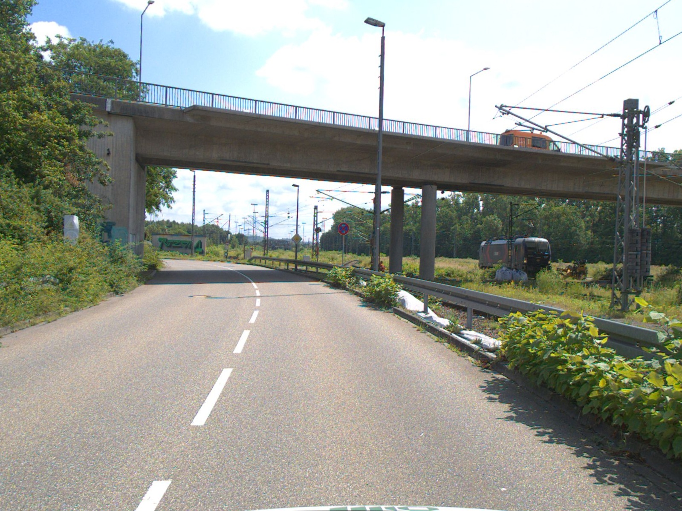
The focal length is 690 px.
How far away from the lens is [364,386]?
7.81m

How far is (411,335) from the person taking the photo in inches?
501

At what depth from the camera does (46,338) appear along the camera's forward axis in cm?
1202

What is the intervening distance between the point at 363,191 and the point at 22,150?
119ft

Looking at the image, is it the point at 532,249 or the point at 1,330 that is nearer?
the point at 1,330

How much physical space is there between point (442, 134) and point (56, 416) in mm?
37429

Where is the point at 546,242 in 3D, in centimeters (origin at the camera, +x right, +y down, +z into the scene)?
(1962, -114, 6545)

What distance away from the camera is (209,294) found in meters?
23.8

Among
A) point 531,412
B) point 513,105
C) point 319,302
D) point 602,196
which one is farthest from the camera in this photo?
point 602,196

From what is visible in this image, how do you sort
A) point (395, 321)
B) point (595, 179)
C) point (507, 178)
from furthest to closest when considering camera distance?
1. point (595, 179)
2. point (507, 178)
3. point (395, 321)

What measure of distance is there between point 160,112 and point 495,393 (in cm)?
2812

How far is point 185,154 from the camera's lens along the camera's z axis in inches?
1438

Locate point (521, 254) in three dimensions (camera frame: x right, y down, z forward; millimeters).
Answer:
(17188, -122, 65216)

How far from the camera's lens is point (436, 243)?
45.9 metres

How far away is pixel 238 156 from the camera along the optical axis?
38206 millimetres

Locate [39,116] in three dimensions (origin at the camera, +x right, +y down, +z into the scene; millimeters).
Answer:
(-11361, -5000, 25980)

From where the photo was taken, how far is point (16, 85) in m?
25.0

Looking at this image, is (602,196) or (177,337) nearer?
(177,337)

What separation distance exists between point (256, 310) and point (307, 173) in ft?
103

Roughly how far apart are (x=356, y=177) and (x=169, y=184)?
15474 mm

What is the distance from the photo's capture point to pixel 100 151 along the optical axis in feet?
104

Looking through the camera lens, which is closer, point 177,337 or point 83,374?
point 83,374

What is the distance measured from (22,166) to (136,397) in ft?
62.7
